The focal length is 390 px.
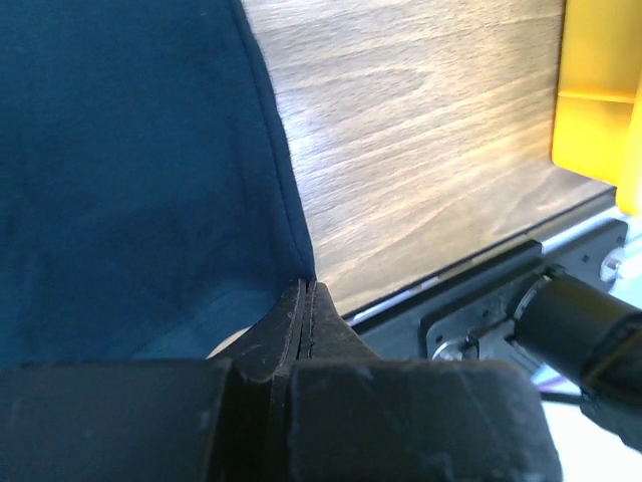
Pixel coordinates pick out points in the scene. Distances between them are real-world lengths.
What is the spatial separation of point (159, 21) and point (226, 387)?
0.13 metres

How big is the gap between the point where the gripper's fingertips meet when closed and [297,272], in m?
0.03

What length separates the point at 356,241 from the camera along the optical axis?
205mm

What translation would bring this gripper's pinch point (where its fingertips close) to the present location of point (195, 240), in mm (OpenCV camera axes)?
(-47, -19, 12)

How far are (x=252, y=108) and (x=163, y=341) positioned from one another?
0.10 metres

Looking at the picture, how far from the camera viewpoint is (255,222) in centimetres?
17.0

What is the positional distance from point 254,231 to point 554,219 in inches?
8.64

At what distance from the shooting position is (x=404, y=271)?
23.0 centimetres

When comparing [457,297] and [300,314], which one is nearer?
[300,314]

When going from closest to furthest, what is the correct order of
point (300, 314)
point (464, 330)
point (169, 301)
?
point (300, 314) → point (169, 301) → point (464, 330)

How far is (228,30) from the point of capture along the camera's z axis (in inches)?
5.41

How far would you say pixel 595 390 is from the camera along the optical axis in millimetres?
212

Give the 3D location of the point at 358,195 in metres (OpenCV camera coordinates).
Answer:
(0.017, -0.025, 0.194)

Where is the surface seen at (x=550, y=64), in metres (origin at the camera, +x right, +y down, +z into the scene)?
(0.126, -0.101, 0.216)

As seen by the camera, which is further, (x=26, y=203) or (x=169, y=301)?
(x=169, y=301)

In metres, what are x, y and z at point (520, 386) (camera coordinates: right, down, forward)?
(0.016, 0.012, 0.033)

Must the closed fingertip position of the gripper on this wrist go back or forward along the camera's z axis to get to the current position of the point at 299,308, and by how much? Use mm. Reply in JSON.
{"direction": "back", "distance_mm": 39}

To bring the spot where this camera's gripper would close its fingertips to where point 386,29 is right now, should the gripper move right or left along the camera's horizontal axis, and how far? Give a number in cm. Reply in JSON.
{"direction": "right", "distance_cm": 3.3}

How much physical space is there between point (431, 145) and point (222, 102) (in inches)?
4.27

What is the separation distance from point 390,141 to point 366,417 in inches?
6.83

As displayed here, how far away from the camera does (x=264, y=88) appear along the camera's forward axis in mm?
151

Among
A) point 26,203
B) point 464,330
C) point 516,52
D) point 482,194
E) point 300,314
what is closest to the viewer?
point 300,314

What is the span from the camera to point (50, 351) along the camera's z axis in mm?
152

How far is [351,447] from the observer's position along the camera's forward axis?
0.03 metres

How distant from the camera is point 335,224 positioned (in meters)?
0.20

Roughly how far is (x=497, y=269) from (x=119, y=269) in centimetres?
22.5

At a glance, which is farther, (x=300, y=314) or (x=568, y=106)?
(x=568, y=106)
